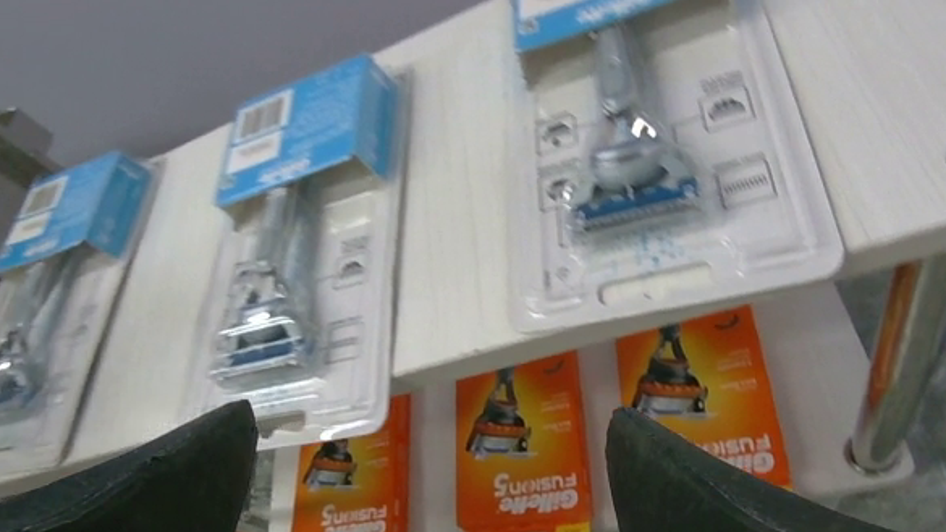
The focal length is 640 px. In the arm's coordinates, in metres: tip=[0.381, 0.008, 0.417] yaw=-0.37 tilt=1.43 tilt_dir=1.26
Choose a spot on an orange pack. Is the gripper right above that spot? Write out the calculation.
Orange pack: pixel (521, 455)
Where the gripper would land: (516, 490)
Offset right in the picture ~ -0.086 m
Offset up in the picture ~ 0.115 m
Picture right, in the arm's axes = (cos(yaw), sin(yaw)) = (cos(-0.37), sin(-0.37)) = (0.932, -0.362)
Picture up, in the arm's axes = (-sin(yaw), cos(yaw)) = (0.362, 0.932)
Move = offset right * picture right + offset up * picture up = -0.086 * (0.932, -0.362) + 0.115 * (0.362, 0.932) = (-0.039, 0.138) m
Goal = tip + move = (0.381, 0.008) + (-0.039, 0.138) = (0.342, 0.146) m
Length of the move = sqrt((-0.039)**2 + 0.138**2) = 0.143 m
Lined up (within 0.02 m)? 0.143 >= 0.02, so no
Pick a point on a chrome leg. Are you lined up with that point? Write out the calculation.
Chrome leg: pixel (919, 303)
Where the gripper would land: (516, 490)
Offset right in the picture ~ 0.138 m
Offset up in the picture ~ 0.073 m
Picture right, in the arm's axes = (cos(yaw), sin(yaw)) = (cos(-0.37), sin(-0.37)) = (0.932, -0.362)
Picture up, in the arm's axes = (-sin(yaw), cos(yaw)) = (0.362, 0.932)
Move = offset right * picture right + offset up * picture up = 0.138 * (0.932, -0.362) + 0.073 * (0.362, 0.932) = (0.155, 0.018) m
Goal = tip + move = (0.381, 0.008) + (0.155, 0.018) = (0.536, 0.026) m
Length of the move = sqrt(0.155**2 + 0.018**2) = 0.156 m
Lined up (within 0.02 m)? 0.156 >= 0.02, so no
